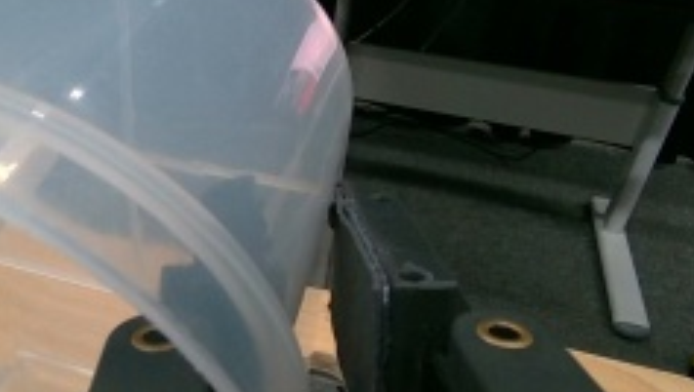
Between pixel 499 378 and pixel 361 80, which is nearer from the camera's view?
pixel 499 378

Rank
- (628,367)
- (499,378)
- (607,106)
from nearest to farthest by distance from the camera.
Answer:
(499,378) → (628,367) → (607,106)

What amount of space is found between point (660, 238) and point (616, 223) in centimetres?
15.7

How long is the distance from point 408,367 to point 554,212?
1820 mm

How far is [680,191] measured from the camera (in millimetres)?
1989

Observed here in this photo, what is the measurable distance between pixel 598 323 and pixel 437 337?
5.005ft

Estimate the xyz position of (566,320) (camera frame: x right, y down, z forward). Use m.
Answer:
(0.464, 0.269, 1.476)

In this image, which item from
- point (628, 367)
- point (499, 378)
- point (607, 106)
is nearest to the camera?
point (499, 378)

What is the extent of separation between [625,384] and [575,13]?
1.532 m

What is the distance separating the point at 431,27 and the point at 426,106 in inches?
11.11

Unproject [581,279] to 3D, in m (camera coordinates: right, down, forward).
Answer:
(0.536, 0.195, 1.601)

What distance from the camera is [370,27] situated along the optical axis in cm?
180.7

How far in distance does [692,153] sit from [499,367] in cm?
222.7

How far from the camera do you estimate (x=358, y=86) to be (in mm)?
1661

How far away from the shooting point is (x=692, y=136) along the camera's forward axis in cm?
202.7

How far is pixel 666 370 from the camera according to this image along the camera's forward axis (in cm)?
140.5

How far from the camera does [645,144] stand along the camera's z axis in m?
1.596

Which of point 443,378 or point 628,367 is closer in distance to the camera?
point 443,378

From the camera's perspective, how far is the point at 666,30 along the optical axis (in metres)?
1.782

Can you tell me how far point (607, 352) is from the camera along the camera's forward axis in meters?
1.418

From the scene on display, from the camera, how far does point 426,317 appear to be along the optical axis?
0.075 metres

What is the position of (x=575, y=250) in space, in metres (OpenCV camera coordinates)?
(0.553, 0.133, 1.690)
